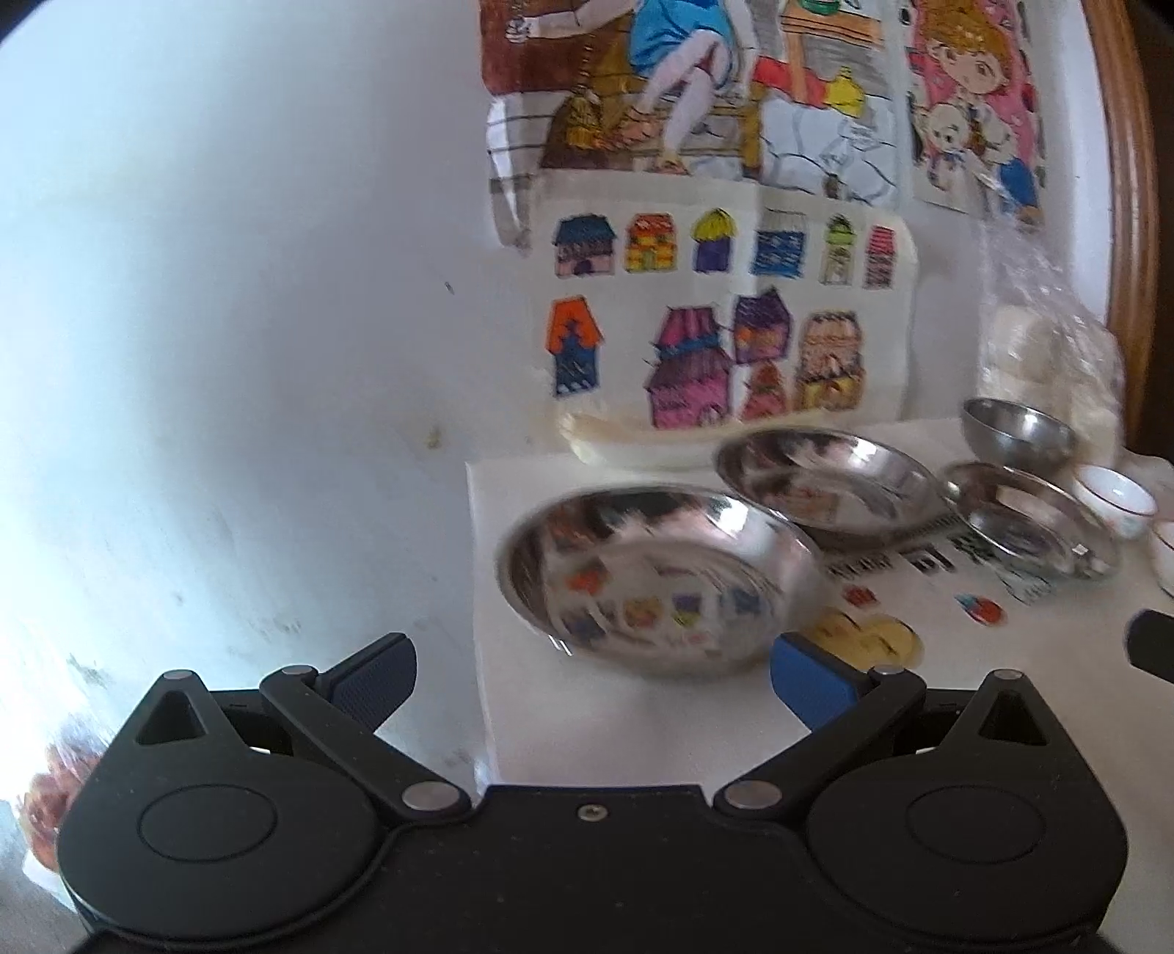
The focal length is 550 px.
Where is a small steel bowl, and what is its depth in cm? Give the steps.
Pixel: (666, 581)
Endpoints: (497, 580), (826, 580)
Size in pixels = 826 − 497 = 329 px
Actual size ≈ 15.5 cm
Depth = focal length × actual size / size in pixels = 550 × 15.5 / 329 = 25.9 cm
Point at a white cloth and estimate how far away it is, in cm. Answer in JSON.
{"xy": [564, 720], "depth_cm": 21.8}
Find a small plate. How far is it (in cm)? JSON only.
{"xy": [853, 492], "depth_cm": 37.9}
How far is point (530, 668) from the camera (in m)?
0.247
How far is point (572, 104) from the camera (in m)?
0.328
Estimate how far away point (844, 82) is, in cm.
34.3
